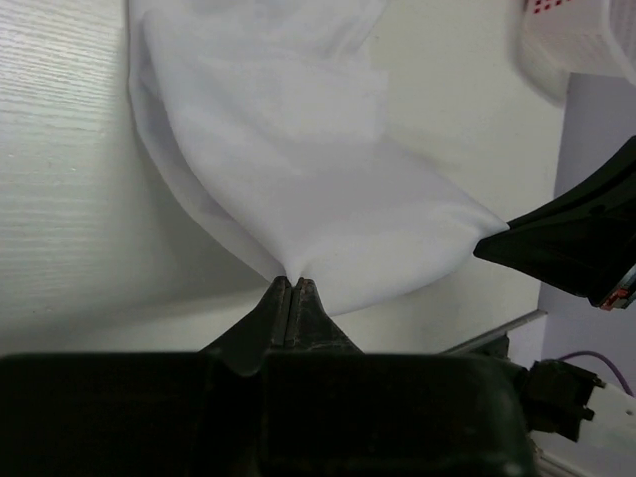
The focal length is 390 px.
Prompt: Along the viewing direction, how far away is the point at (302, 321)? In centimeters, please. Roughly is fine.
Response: Around 10 cm.

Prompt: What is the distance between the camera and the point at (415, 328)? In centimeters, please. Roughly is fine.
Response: 47 cm or so.

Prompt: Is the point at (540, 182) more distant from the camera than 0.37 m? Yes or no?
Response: Yes

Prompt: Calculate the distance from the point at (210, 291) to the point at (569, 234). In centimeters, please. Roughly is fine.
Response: 25 cm

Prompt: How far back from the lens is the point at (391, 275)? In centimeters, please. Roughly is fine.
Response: Maybe 21 cm.

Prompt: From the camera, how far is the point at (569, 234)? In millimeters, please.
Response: Somewhere near 266 mm.

